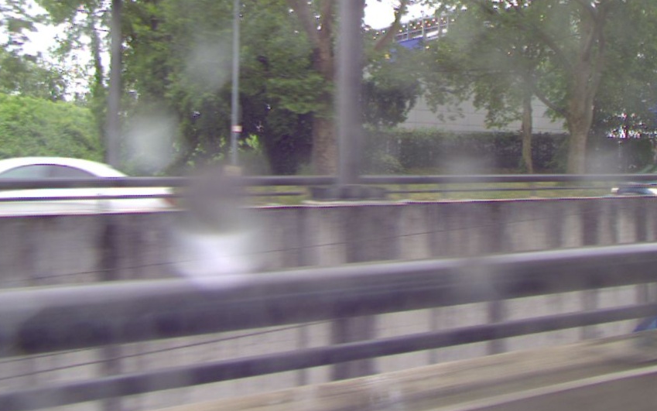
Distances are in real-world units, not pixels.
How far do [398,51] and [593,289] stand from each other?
22775mm

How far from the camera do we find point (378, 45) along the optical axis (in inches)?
1223

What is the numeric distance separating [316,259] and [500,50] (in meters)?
24.4

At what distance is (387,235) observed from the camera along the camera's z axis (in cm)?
1136

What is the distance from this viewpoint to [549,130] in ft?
193

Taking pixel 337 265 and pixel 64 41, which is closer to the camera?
pixel 337 265

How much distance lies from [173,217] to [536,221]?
6.59 m

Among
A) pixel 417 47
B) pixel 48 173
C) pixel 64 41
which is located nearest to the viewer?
pixel 48 173

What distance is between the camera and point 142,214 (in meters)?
9.71

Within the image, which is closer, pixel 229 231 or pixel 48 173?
pixel 48 173

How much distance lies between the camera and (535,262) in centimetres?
1345

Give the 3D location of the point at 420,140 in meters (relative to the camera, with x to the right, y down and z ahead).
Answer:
(6.24, -4.27, 51.53)

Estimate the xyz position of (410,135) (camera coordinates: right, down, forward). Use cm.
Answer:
(550, -457, 5098)

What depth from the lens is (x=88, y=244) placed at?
369 inches

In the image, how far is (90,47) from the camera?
2129 inches

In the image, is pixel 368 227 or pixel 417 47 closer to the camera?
pixel 368 227

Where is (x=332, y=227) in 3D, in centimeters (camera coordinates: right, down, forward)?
(6, 29, 1087)

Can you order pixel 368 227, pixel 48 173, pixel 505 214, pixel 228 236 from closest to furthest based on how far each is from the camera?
pixel 48 173
pixel 228 236
pixel 368 227
pixel 505 214

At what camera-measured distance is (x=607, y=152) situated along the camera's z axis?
61644 millimetres

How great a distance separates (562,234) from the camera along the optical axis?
13.7 meters

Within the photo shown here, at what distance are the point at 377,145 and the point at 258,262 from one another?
39841 millimetres

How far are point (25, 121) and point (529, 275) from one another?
47.6m

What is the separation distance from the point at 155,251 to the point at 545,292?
23.4ft
